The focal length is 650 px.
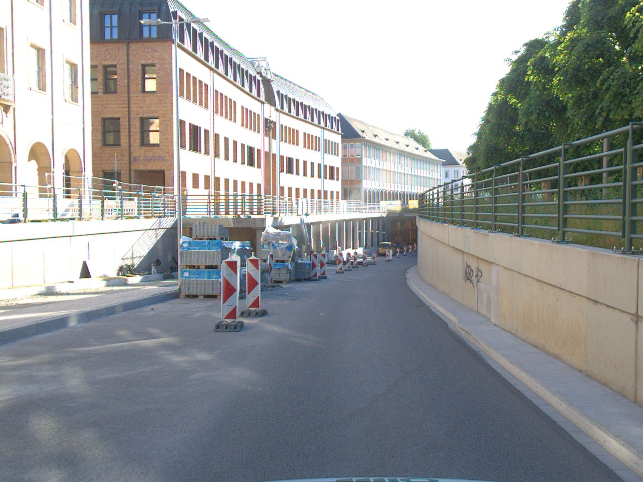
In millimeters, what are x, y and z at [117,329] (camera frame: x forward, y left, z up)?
(11526, 3555, -1472)

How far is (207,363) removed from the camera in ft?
27.3

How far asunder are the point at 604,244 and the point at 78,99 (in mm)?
34066

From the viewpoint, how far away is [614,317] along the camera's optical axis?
6.23m

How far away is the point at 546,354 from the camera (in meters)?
8.14

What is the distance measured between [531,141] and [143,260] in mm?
21253

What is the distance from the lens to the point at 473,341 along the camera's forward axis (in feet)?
33.2

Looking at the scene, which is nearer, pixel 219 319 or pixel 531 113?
pixel 219 319

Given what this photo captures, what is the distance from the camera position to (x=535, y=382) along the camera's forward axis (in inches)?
271

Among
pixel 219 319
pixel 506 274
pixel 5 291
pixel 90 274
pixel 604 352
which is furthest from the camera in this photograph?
pixel 90 274

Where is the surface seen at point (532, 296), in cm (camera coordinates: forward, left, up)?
(909, -299, -75)

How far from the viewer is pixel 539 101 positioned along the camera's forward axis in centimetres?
2921

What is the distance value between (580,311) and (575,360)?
0.57m

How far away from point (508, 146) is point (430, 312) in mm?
25451

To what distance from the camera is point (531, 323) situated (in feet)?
30.0

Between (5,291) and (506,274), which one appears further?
(5,291)

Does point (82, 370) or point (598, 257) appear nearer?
point (598, 257)

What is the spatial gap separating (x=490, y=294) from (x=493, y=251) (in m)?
1.11

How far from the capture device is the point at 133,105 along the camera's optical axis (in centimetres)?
4931

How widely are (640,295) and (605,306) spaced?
83 centimetres

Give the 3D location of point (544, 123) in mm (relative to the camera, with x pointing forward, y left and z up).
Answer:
(35736, -12469, 6264)

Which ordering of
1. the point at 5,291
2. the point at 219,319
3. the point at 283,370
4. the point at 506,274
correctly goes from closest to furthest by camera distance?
the point at 283,370
the point at 506,274
the point at 219,319
the point at 5,291

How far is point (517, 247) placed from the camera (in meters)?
9.86
